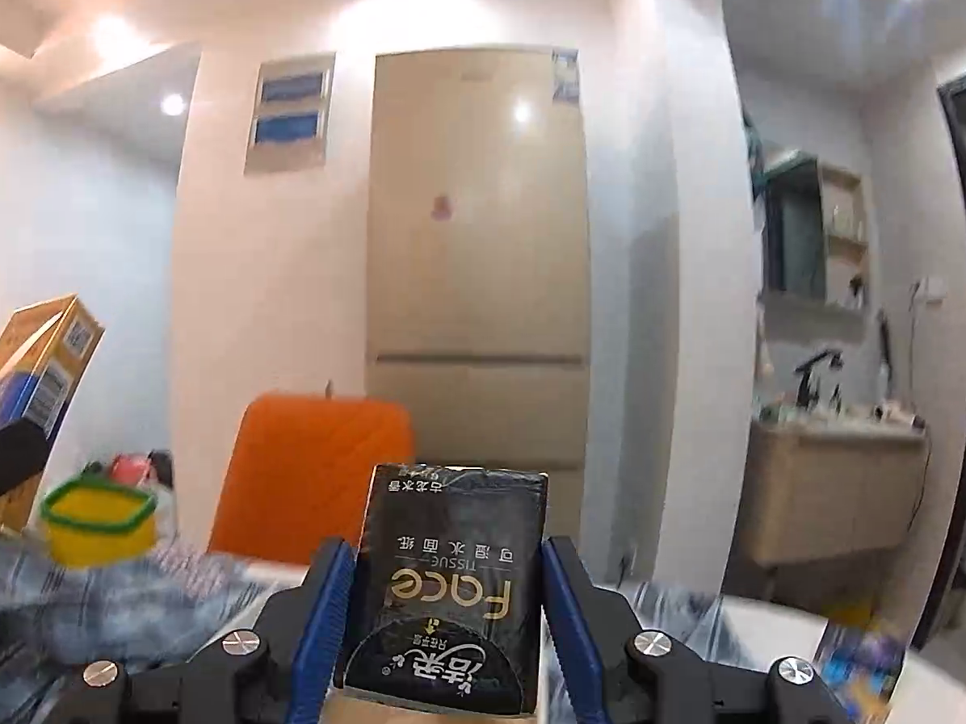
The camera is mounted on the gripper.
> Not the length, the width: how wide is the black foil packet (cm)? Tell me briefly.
It measures about 4.3 cm.
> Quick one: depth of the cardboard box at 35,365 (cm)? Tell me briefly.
The cardboard box at 35,365 sits about 12.3 cm away.
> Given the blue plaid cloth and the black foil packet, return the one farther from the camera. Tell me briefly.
My answer is the blue plaid cloth.
